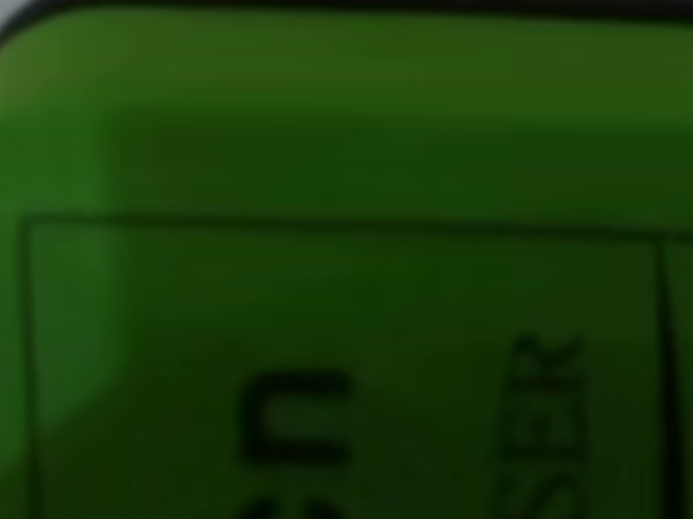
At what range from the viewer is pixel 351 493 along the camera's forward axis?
3.50 inches

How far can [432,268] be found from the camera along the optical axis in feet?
0.272

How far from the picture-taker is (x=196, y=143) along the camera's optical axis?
0.080 m

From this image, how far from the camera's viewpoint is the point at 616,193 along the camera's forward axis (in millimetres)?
82

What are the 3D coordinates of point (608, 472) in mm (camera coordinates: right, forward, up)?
(14, 89, -12)

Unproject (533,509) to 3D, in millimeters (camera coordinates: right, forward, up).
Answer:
(10, 90, -14)

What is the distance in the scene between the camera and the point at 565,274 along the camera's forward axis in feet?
0.273

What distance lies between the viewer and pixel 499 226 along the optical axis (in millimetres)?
82

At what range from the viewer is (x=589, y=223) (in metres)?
0.082

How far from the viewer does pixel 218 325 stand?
3.31 inches

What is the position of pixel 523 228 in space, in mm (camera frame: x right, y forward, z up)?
(9, 82, 2)

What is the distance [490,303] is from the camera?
0.084 meters
